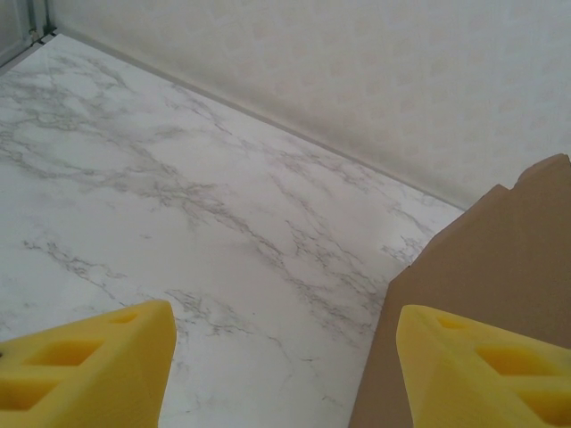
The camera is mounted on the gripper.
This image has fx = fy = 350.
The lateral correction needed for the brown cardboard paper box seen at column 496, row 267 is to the right.
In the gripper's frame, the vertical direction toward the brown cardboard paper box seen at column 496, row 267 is down.
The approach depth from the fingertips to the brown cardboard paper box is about 15.8 centimetres.
